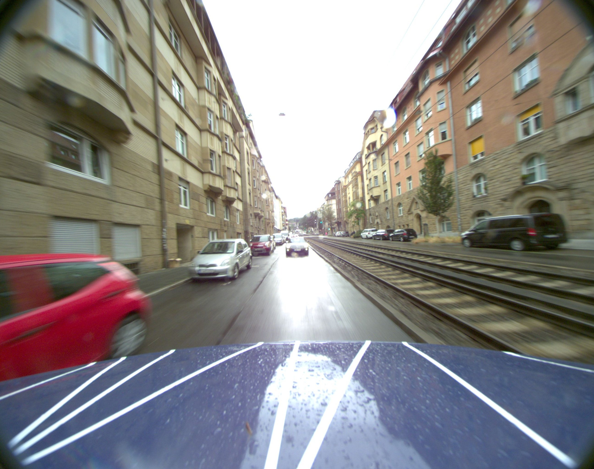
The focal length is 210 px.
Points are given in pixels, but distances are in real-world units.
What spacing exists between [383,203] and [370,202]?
7599 millimetres

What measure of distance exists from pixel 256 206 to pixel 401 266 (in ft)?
94.7

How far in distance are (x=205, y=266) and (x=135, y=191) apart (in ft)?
16.8

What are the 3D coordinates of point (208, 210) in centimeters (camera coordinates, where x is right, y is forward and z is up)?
(-723, 1683, 214)

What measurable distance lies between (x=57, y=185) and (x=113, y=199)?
1834mm

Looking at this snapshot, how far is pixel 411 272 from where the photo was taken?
8.10 metres

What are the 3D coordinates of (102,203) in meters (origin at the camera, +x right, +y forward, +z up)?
(-6.86, 7.32, 1.17)

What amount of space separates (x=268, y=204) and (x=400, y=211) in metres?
29.8

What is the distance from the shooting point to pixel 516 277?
651cm

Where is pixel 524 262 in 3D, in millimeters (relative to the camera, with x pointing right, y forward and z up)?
(8985, 8277, -1028)

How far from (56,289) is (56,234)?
599cm

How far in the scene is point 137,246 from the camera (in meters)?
8.97

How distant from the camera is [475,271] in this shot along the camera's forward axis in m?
7.60

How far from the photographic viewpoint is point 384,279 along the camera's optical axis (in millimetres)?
7451

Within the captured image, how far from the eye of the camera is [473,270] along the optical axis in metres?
7.87

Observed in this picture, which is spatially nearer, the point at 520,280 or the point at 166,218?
the point at 520,280

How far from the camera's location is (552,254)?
9784 millimetres

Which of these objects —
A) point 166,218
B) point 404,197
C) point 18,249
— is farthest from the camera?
point 404,197

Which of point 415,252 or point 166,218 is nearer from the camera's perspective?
point 166,218

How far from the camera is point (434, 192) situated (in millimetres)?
18434

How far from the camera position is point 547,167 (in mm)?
13350

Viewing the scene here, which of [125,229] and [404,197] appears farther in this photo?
[404,197]

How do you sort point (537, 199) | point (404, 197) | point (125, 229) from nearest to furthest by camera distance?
point (125, 229)
point (537, 199)
point (404, 197)
